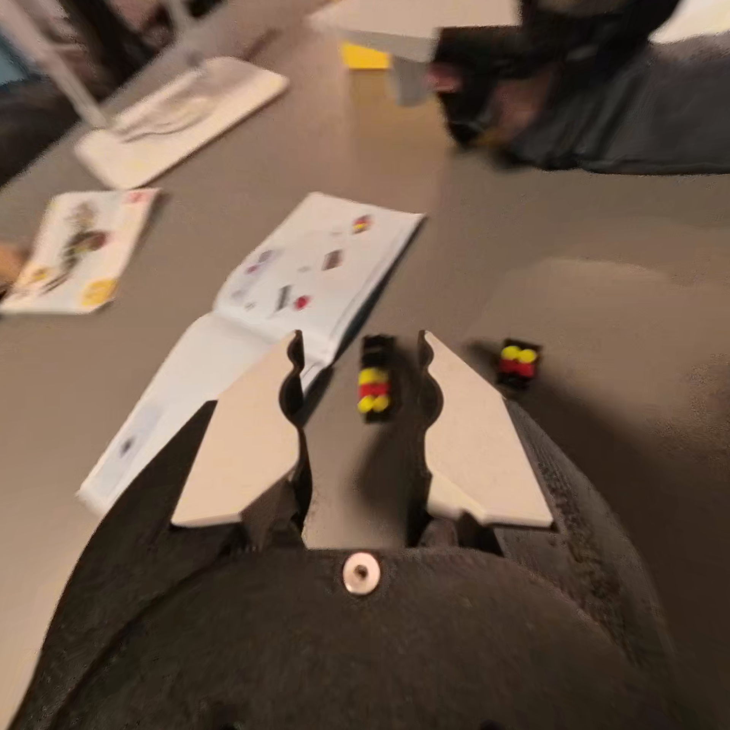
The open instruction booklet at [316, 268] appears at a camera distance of 0.219m.
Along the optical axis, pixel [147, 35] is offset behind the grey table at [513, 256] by 2.059m.
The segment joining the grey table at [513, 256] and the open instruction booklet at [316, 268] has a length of 0.136m.
